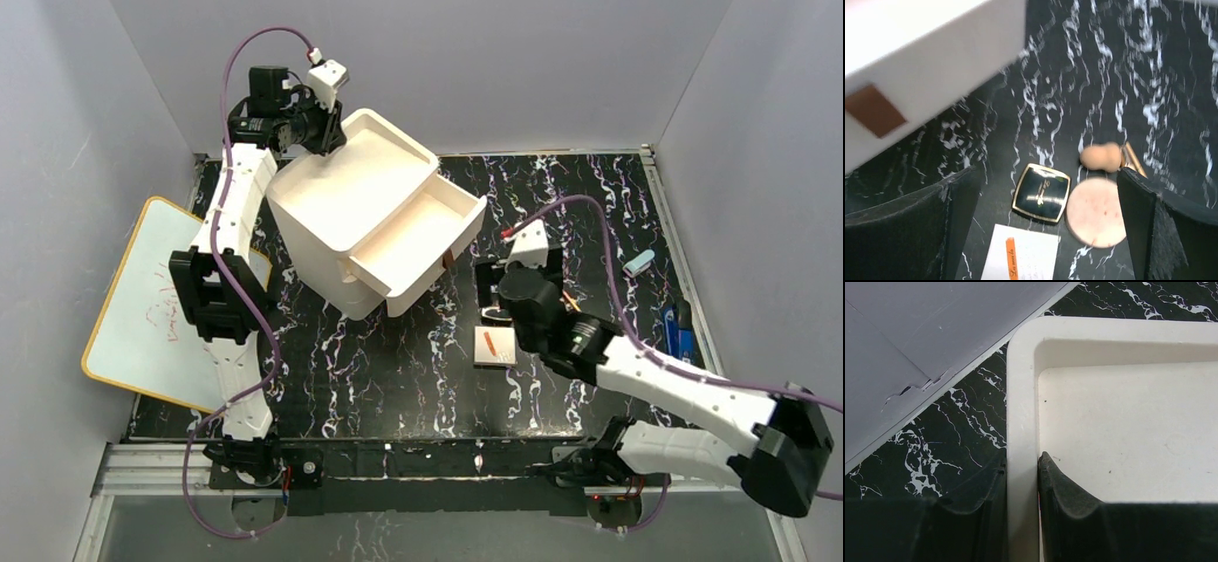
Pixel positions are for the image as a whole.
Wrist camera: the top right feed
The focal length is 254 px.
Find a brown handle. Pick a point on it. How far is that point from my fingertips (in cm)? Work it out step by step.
Where the fingertips would meet: at (1046, 172), depth ≈ 14.9 cm
Brown handle: at (871, 109), depth ≈ 14.5 cm
Ahead = object depth - fingertip depth = 14.5 - 14.9 = -0.4 cm
Right of the fingertips ≈ -10.2 cm
Down from the fingertips ≈ -3.7 cm
Straight-line distance = √(ahead² + right² + down²) = √((-0.4)² + (-10.2)² + (-3.7)²) = 10.9 cm
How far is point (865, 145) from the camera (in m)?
0.17
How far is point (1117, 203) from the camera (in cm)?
32.8
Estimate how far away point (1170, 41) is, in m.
0.47
